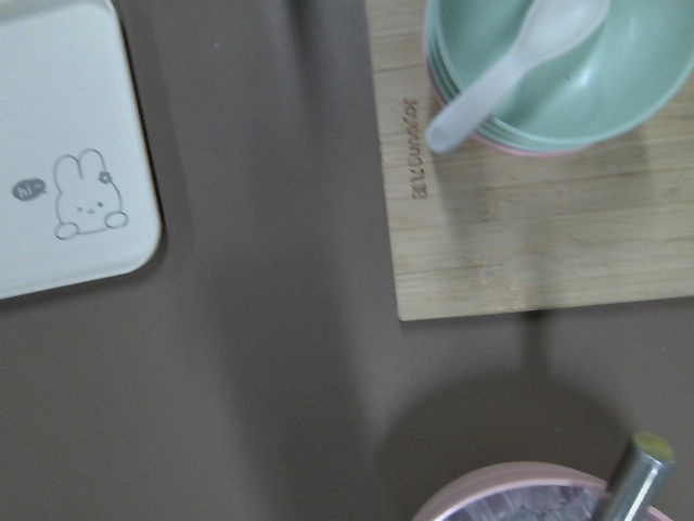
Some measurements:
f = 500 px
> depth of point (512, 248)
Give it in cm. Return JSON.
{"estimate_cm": 35.2}
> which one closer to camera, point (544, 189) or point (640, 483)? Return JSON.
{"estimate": "point (640, 483)"}
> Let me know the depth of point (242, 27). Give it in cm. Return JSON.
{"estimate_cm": 37.6}
